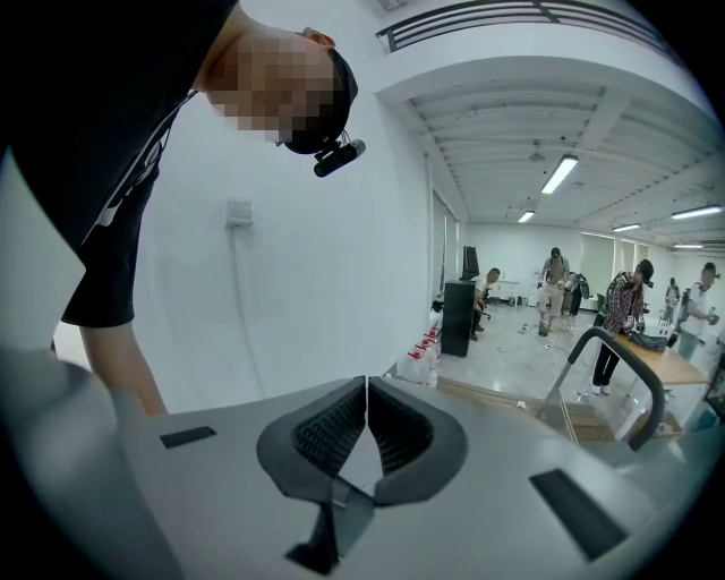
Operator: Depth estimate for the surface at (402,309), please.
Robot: 59.0 in
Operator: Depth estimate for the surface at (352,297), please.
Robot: 37.0 in
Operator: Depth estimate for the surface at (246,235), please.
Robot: 18.8 in
